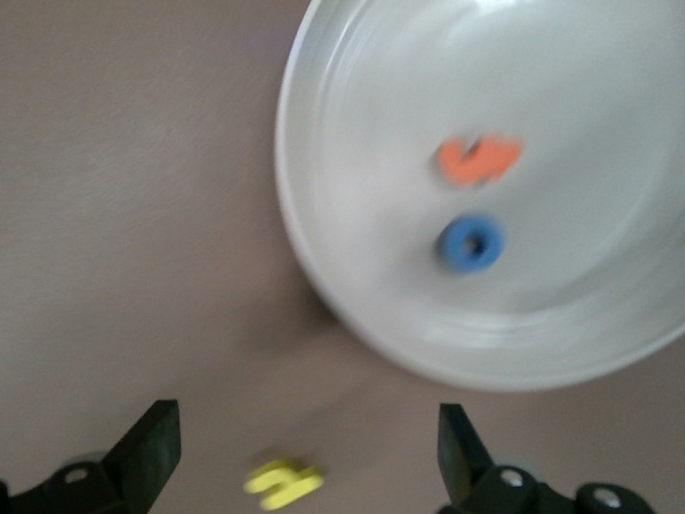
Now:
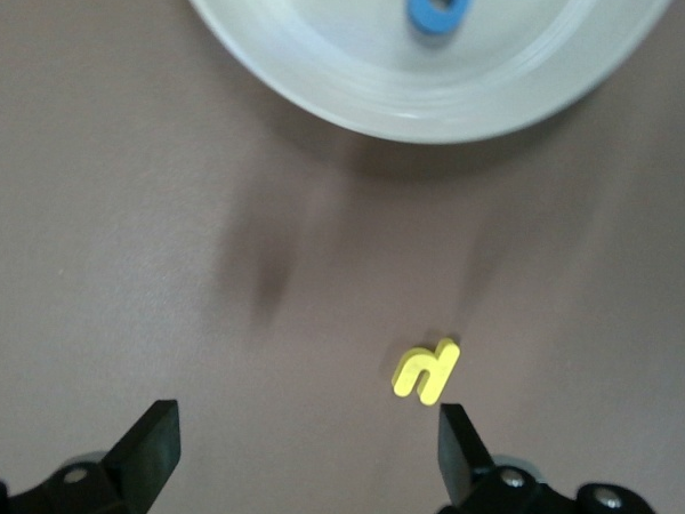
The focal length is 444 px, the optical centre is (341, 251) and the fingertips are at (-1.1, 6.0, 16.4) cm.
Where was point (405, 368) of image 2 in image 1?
[266, 475]
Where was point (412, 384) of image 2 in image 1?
[262, 489]
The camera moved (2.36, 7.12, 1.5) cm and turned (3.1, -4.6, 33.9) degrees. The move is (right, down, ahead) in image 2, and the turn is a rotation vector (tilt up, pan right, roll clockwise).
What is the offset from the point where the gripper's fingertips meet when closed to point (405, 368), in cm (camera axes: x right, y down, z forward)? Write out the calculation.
Match in image 1: (266, 475)
Lens distortion: small
Corrected for the turn = (266, 475) rotated by (-3.1, 4.6, -33.9) degrees = (447, 499)
Disparity in y = 499 - 368 = 131 px
Pixels from centre = 499 - 251 = 248 px
Depth = (focal length × move down - pixels from centre × move ahead) / disparity = (444 × 7.12 - 248 × 1.5) / 131 = (3161.28 - 372) / 131 = 2789.28 / 131 = 21.3 cm
Right of the camera = (x - centre x) × depth / focal length = (405 - 341) × 21.3 / 444 = 3.1 cm
Down from the camera = (y - centre y) × depth / focal length = (368 - 251) × 21.3 / 444 = 5.6 cm
Offset = (right, down, depth) - fingertips = (3.1, 5.6, 21.3) - (-1.1, 6.0, 16.4) = (4.2, -0.4, 4.9) cm
Between the fingers? no
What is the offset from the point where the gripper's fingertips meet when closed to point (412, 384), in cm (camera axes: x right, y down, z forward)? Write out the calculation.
Match in image 1: (262, 489)
Lens distortion: small
Corrected for the turn = (262, 489) rotated by (-3.1, 4.6, -33.9) degrees = (452, 514)
Disparity in y = 514 - 384 = 130 px
Pixels from centre = 514 - 251 = 263 px
Depth = (focal length × move down - pixels from centre × move ahead) / disparity = (444 × 7.12 - 263 × 1.5) / 130 = (3161.28 - 394.5) / 130 = 2766.78 / 130 = 21.3 cm
Right of the camera = (x - centre x) × depth / focal length = (412 - 341) × 21.3 / 444 = 3.4 cm
Down from the camera = (y - centre y) × depth / focal length = (384 - 251) × 21.3 / 444 = 6.4 cm
Offset = (right, down, depth) - fingertips = (3.4, 6.4, 21.3) - (-1.1, 6.0, 16.4) = (4.5, 0.4, 4.9) cm
Between the fingers? no
